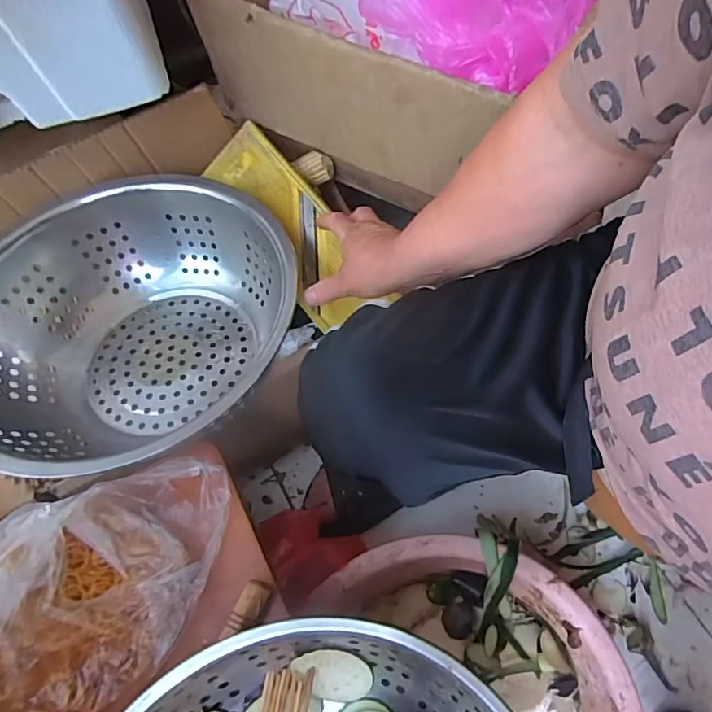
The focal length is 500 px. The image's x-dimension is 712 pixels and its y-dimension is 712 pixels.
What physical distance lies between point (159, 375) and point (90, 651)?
29.7 centimetres

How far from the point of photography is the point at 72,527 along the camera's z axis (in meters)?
0.47

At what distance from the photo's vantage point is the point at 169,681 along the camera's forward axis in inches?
13.85

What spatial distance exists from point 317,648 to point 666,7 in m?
0.44

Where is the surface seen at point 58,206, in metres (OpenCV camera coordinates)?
(-0.319, -0.162, 0.634)

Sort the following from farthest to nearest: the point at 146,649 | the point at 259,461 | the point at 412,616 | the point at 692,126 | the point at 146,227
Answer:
the point at 259,461, the point at 146,227, the point at 412,616, the point at 146,649, the point at 692,126

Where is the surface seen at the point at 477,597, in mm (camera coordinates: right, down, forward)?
(145, 284, 556)

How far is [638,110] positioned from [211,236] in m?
0.54

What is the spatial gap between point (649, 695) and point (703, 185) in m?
0.67

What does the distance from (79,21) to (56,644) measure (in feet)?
1.67

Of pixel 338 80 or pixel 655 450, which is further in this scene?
pixel 338 80

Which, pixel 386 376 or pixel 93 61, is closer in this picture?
pixel 386 376

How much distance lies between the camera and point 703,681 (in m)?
0.55

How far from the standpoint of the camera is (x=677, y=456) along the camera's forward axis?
18.8 cm

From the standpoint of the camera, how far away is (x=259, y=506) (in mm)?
771

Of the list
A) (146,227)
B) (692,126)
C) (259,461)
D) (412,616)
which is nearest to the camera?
(692,126)

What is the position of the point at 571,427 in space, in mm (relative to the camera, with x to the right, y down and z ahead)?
(162, 54, 350)

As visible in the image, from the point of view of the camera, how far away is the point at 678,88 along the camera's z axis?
0.641 ft

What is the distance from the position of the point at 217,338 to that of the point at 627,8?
54.4 cm

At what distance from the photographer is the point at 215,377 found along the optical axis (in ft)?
2.06

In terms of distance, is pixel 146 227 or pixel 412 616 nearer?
pixel 412 616

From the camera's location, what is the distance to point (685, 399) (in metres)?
0.17

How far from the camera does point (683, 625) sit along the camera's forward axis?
58.3 cm
